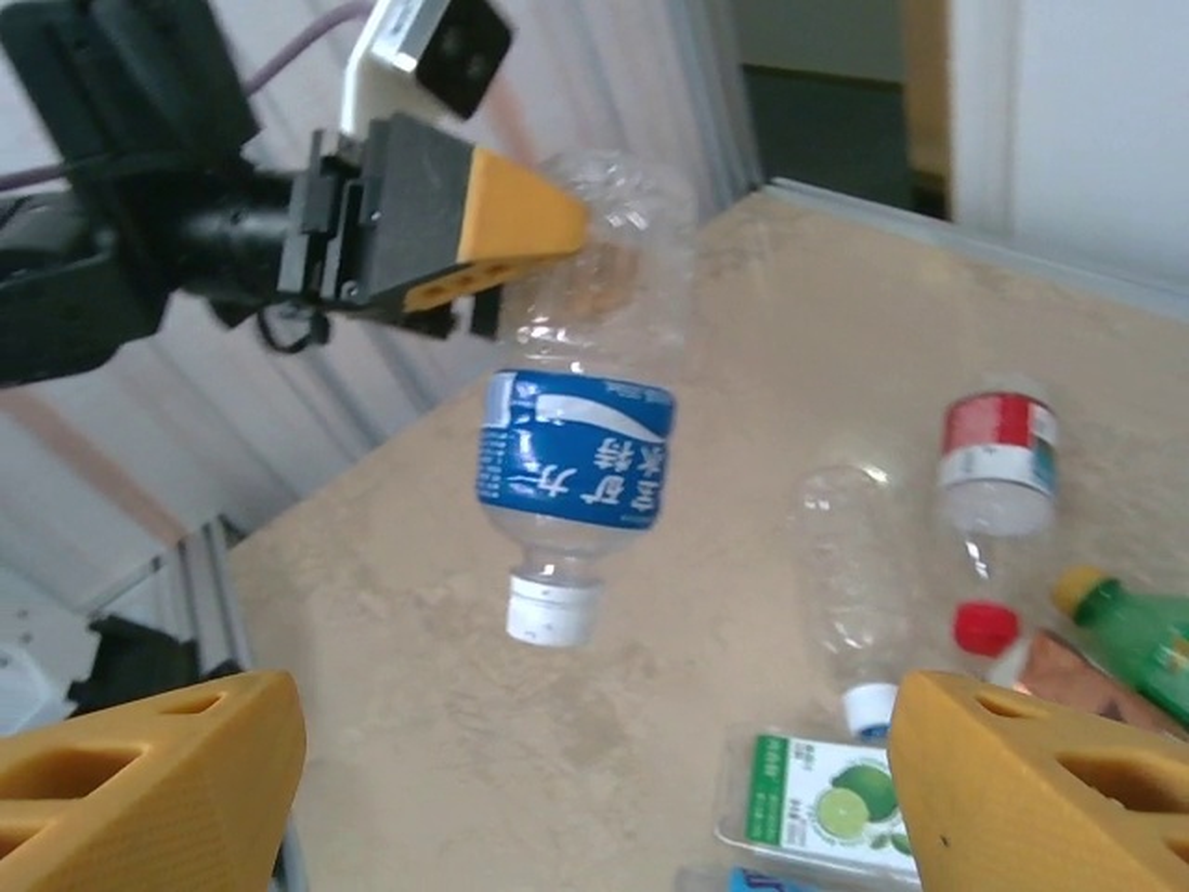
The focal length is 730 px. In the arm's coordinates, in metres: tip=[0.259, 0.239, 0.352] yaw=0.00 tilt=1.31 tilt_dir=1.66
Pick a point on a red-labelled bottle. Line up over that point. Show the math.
Red-labelled bottle: at (994, 448)
Spot straight below the gripper: below the image
Gap right in the image ≈ 0.157 m
Gap up in the image ≈ 0.267 m
Image right, in the arm's axes = (cos(yaw), sin(yaw)) = (cos(0.00), sin(0.00)) = (1.000, 0.000)
Image up, in the arm's axes = (-sin(yaw), cos(yaw)) = (0.000, 1.000)
Move = gap right × image right + gap up × image up = 0.157 × (1.000, 0.000) + 0.267 × (0.000, 1.000) = (0.157, 0.267) m
New position = tip + move = (0.259, 0.239) + (0.157, 0.267) = (0.416, 0.506) m
Length of the move = √(0.157² + 0.267²) = 0.310 m
Lined up to begin with (within 0.02 m)? 0.310 ≥ 0.02, so no
